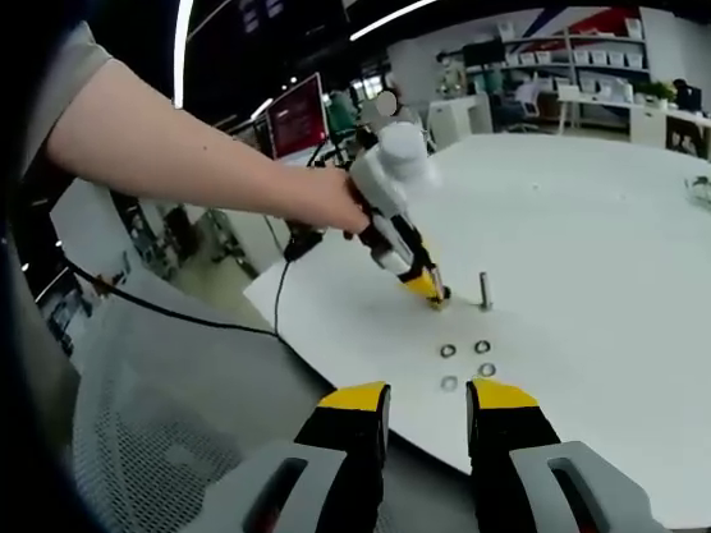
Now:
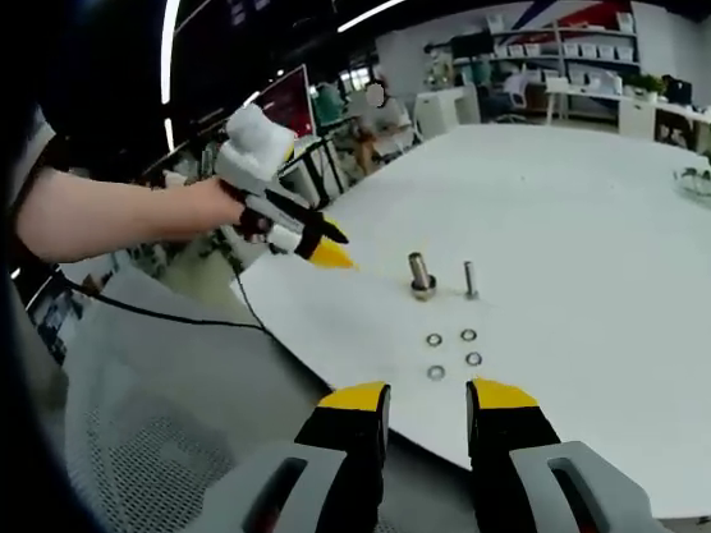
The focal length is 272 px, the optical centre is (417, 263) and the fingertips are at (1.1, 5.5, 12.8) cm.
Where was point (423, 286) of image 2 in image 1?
[438, 297]
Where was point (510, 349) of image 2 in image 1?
[523, 360]
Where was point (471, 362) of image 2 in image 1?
[485, 373]
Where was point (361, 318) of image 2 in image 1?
[375, 327]
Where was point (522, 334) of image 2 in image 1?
[535, 345]
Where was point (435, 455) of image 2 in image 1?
[438, 461]
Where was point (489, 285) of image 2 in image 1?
[503, 296]
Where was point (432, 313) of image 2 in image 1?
[447, 324]
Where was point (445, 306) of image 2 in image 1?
[460, 317]
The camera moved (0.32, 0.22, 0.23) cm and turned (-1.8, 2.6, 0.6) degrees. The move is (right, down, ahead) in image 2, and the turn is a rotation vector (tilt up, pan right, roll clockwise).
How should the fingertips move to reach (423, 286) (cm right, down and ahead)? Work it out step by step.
In image 1: (438, 297)
Lens distortion: small
Corrected for the turn = (438, 297) rotated by (1.8, -2.6, -0.6) degrees = (426, 288)
Disparity in x = 426 − 423 = 3 px, too small to triangulate
Depth by eye ≈ 36.3 cm
Right of the camera = (x − centre x) × depth / focal length = (423 − 417) × 36.3 / 272 = 0.8 cm
Down from the camera = (y − centre y) × depth / focal length = (286 − 263) × 36.3 / 272 = 3.1 cm
Offset = (right, down, depth) − fingertips = (0.8, 3.1, 36.3) − (1.1, 5.5, 12.8) = (-0.3, -2.4, 23.5) cm
Between the fingers? no
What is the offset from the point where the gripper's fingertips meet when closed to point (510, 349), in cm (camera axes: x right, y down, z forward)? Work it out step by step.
In image 1: (523, 360)
Lens distortion: too large to triangulate
Depth by eye ≈ 28.0 cm
Right of the camera ≈ 10.4 cm
Down from the camera ≈ 9.6 cm
Offset = (right, down, depth) − fingertips = (10.4, 9.6, 28.0) − (1.1, 5.5, 12.8) = (9.3, 4.1, 15.2) cm
Between the fingers? no
